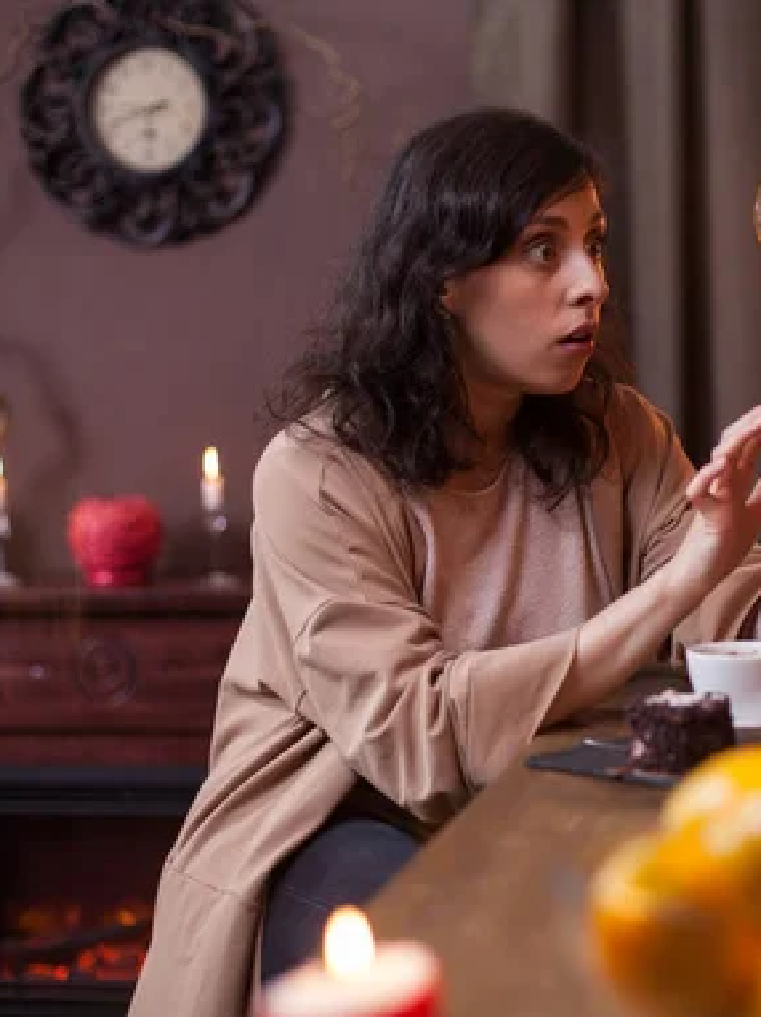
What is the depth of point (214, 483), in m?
3.389
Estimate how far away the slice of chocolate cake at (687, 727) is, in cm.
145.0
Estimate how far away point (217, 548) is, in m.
3.482
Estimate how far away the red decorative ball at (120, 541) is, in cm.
328.9
